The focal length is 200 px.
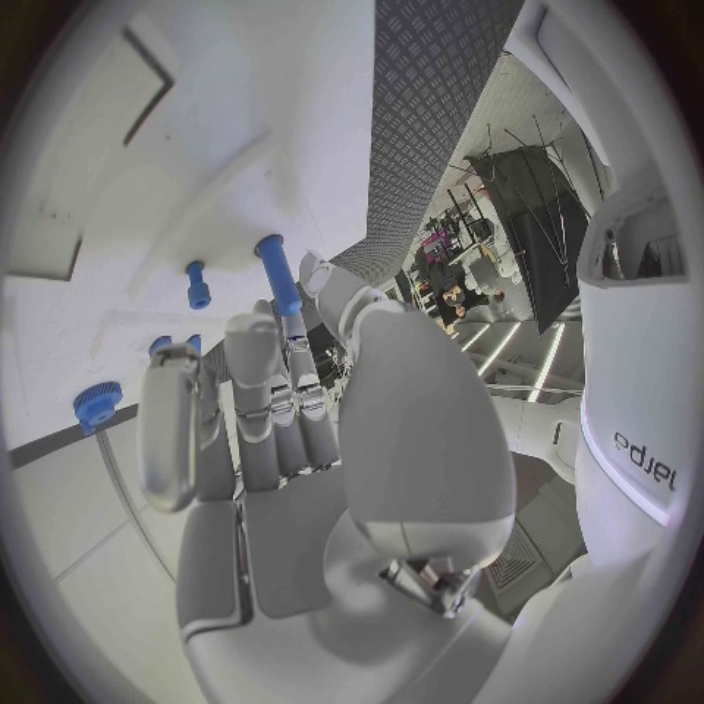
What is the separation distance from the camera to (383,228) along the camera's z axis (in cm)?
22.7

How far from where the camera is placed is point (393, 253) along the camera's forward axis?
0.345 m

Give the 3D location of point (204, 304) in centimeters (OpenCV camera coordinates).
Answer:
(-8.2, -2.2, 9.7)

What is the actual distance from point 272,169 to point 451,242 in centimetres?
299.6

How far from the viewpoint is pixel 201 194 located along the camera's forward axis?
0.062 meters

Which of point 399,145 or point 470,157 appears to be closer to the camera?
point 399,145

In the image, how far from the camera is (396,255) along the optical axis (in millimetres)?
378

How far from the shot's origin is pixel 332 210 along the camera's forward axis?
0.139 m

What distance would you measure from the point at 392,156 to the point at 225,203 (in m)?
0.115

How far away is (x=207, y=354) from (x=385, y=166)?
27.6 cm

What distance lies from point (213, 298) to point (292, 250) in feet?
0.239

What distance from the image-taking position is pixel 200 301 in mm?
93

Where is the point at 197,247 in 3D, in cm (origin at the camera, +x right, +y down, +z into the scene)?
(-8.0, -4.5, 8.4)

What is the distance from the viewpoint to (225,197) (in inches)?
2.85

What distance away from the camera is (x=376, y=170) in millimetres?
123

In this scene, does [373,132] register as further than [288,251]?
No

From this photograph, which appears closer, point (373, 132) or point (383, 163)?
point (373, 132)

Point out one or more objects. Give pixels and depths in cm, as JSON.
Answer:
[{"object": "blue peg", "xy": [275, 272], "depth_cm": 11.4}]
